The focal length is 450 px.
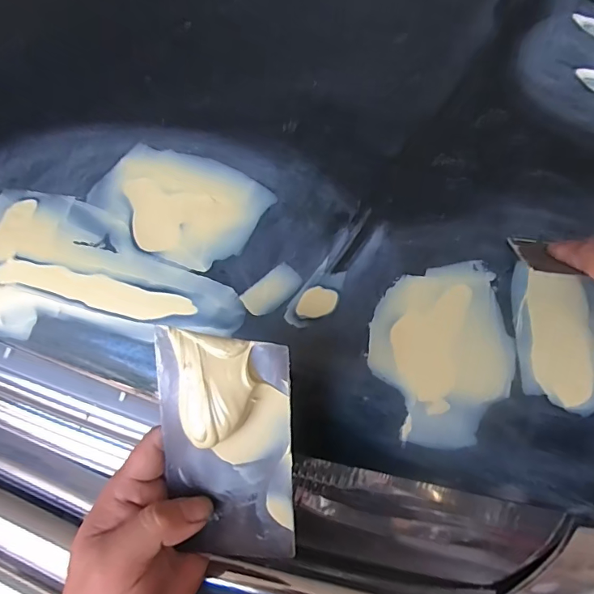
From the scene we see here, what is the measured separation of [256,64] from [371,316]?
28.2cm

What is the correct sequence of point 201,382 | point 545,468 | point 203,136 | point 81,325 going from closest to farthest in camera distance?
point 201,382
point 545,468
point 81,325
point 203,136

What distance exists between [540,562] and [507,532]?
37 mm

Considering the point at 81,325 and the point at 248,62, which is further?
the point at 248,62

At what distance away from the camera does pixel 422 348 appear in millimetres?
317

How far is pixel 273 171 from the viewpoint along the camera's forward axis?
380mm

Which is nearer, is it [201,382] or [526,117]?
[201,382]

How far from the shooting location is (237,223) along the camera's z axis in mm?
358

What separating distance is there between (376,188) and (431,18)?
0.239 m

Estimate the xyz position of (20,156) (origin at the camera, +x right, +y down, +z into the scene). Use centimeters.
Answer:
(-24.5, -12.5, 40.1)

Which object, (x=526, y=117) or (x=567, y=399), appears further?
(x=526, y=117)

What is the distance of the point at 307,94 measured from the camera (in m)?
0.423

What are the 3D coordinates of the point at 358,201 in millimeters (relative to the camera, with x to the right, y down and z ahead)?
(50, -77, 362)

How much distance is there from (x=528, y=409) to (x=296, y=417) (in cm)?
15.6

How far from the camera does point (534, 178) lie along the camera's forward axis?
15.02 inches

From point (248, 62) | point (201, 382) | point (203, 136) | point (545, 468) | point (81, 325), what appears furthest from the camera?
point (248, 62)

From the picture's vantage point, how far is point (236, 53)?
0.449m

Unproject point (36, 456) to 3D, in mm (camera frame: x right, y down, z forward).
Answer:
(-422, 258, 733)

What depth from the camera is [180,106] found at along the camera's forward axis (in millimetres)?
412

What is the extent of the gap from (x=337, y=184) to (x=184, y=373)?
207mm

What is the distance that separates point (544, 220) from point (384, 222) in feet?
0.422

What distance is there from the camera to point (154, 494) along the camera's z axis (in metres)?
0.261

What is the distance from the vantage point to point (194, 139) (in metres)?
0.398
